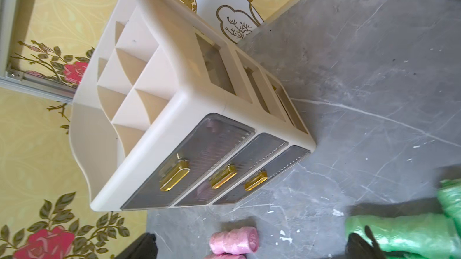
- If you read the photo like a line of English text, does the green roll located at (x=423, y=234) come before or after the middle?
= after
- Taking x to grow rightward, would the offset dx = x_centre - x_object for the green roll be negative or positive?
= negative
